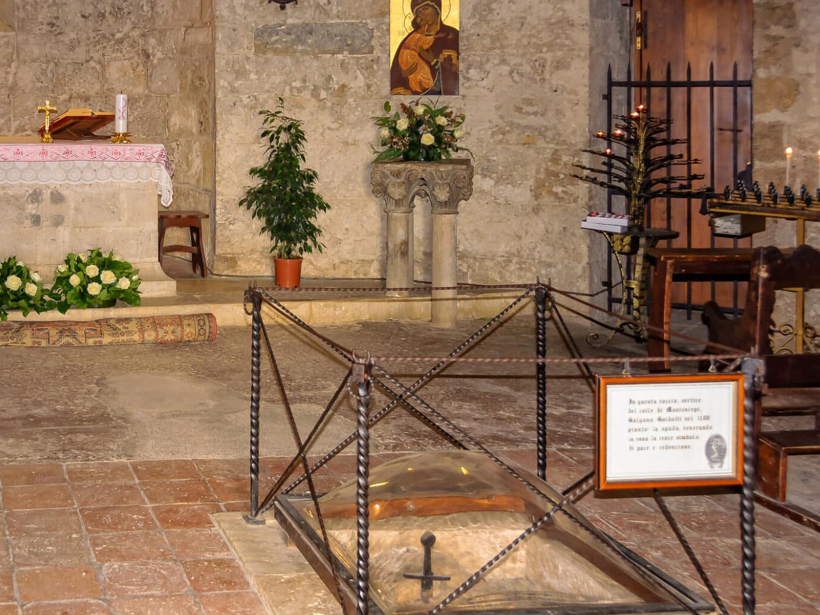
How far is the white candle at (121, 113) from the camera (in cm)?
930.5
